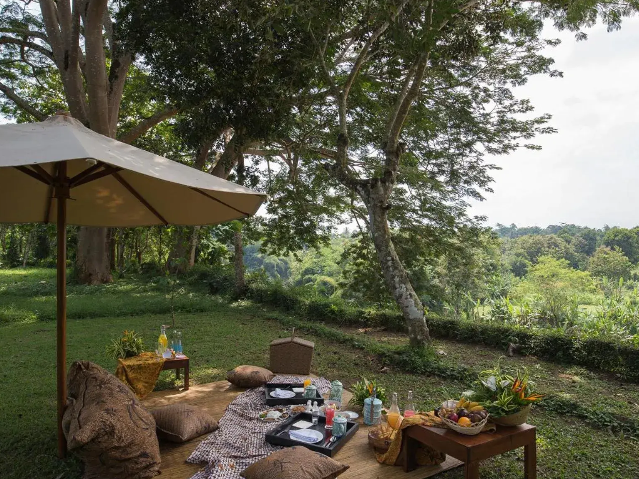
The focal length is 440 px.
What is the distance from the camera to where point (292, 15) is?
725 centimetres

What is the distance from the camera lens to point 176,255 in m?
15.7

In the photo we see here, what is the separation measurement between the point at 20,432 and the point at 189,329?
16.6ft

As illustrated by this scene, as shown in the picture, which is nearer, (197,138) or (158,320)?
(197,138)

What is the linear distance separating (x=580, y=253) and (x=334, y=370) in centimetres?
5729

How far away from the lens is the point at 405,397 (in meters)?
5.05

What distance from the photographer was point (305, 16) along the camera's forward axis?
5914 mm

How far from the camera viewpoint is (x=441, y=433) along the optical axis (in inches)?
117

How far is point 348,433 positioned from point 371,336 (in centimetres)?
535

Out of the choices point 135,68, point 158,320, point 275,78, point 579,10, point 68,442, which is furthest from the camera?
point 135,68

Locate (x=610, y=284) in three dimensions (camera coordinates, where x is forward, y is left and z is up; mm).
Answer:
(33741, -23071, -3573)

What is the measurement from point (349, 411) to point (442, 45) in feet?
20.2

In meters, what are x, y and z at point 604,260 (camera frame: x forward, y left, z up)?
(43.45, -29.02, -2.10)

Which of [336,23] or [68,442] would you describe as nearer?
[68,442]

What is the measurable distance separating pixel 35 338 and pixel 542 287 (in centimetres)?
2875

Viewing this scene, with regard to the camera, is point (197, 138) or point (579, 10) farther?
point (197, 138)

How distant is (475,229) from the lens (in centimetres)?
1130

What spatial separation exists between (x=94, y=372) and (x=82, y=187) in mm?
1778

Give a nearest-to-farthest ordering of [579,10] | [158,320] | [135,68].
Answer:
[579,10] → [158,320] → [135,68]

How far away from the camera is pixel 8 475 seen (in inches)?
127

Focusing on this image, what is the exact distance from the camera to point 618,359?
5954 millimetres

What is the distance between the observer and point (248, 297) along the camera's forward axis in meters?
13.0

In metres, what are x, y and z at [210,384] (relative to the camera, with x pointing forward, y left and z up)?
(5.32, 1.28, -1.72)
